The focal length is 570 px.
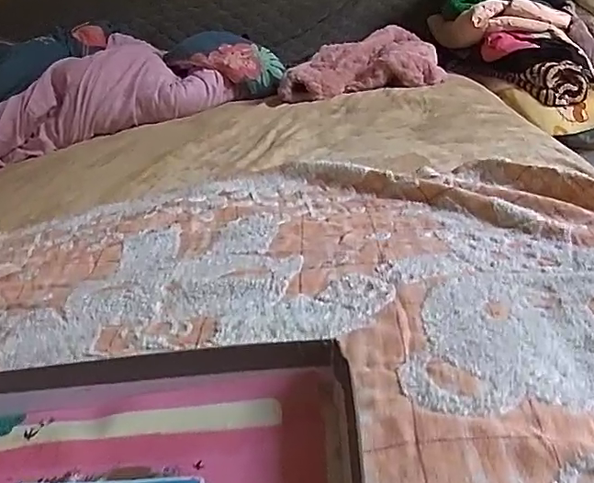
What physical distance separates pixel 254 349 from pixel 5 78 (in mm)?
1419

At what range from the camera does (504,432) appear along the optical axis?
0.29m

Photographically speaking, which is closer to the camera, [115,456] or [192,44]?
[115,456]

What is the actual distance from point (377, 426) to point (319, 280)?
197 mm

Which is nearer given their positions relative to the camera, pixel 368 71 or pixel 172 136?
pixel 172 136

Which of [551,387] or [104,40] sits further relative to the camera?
[104,40]

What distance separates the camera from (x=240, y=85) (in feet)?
4.96

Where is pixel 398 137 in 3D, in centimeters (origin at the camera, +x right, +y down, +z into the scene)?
(18.1, -18.7, 97.6)

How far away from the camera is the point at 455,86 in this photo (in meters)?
1.34

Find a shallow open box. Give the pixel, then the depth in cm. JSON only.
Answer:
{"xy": [352, 440], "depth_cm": 26.9}

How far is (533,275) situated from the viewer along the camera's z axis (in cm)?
47.1

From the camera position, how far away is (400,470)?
0.28 metres

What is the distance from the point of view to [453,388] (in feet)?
1.11

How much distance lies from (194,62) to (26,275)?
1.05 metres

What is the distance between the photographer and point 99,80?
1414mm

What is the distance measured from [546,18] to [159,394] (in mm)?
1536

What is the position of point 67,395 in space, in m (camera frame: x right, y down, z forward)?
(-0.156, 0.102, 0.352)

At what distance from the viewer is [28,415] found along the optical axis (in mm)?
353
